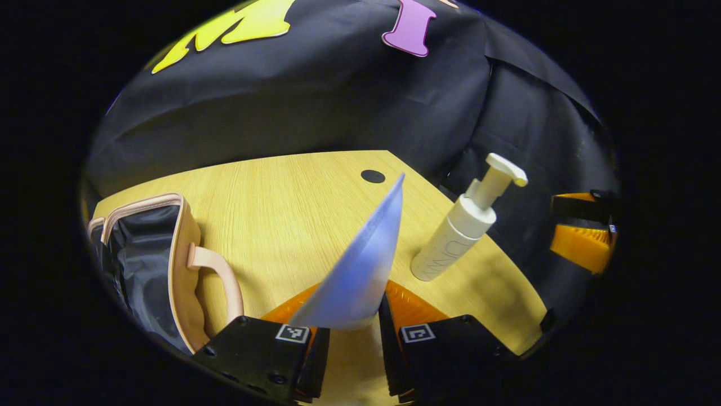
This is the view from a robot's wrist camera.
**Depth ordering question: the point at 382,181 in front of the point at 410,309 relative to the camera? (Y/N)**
N

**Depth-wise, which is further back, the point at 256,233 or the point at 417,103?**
the point at 417,103

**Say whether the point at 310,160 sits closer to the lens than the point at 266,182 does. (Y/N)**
N

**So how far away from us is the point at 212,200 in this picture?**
~24.2 cm

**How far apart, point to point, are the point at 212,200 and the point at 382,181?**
~33.8 cm

